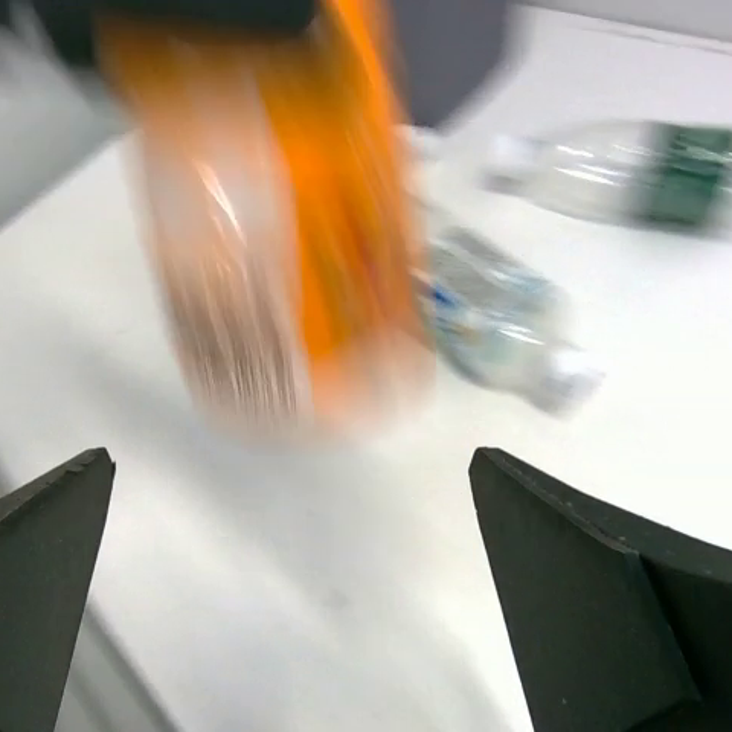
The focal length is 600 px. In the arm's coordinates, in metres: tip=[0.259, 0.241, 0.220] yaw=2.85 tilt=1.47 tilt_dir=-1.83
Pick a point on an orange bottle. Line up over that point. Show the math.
Orange bottle: pixel (305, 229)
Going straight down, the gripper lands at: (405, 646)
Offset right in the image ≈ 0.016 m, after correcting for the viewing angle (in raw pixels, the point is left of the landing spot)
Offset up in the image ≈ 0.036 m
Image right, in the arm's axes = (cos(yaw), sin(yaw)) = (cos(2.85), sin(2.85)) = (-0.958, 0.287)
Image up, in the arm's axes = (-sin(yaw), cos(yaw)) = (-0.287, -0.958)
Move = offset right × image right + offset up × image up = 0.016 × (-0.958, 0.287) + 0.036 × (-0.287, -0.958) = (-0.026, -0.030) m
Goal = tip + move = (0.259, 0.241) + (-0.026, -0.030) = (0.233, 0.211) m
Length of the move = √((-0.026)² + (-0.030)²) = 0.040 m
Already lined up (within 0.02 m)? 0.040 ≥ 0.02, so no
